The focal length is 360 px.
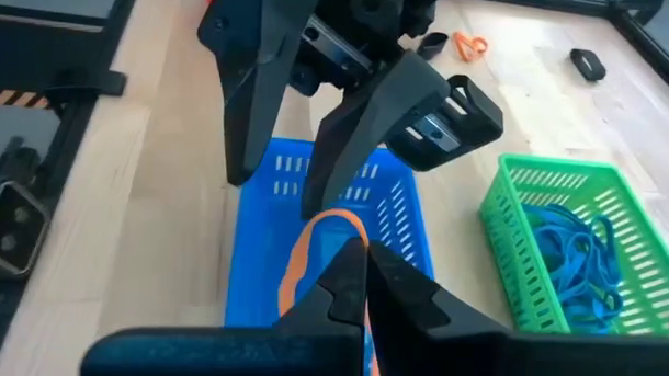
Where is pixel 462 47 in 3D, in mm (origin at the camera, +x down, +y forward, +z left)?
(-183, 465, -167)

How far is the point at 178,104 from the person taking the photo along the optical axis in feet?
1.043

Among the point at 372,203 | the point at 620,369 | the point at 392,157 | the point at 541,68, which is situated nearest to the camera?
the point at 620,369

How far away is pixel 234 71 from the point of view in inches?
5.36

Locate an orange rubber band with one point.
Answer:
[294,274]

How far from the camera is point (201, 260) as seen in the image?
0.794 feet

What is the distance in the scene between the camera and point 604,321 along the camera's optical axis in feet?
0.794

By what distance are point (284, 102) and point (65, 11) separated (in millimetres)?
243

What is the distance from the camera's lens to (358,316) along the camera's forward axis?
0.200 ft

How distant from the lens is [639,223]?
269mm

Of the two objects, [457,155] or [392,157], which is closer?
[457,155]

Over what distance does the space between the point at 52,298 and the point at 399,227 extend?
22.0 centimetres

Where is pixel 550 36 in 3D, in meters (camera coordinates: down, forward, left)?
(-0.229, 0.536, -0.326)

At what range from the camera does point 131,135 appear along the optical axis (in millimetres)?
289

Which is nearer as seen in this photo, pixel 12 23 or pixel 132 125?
pixel 132 125

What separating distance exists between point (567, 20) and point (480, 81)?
11.58 inches

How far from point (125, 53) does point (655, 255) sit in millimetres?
478

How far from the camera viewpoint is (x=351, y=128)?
136 millimetres
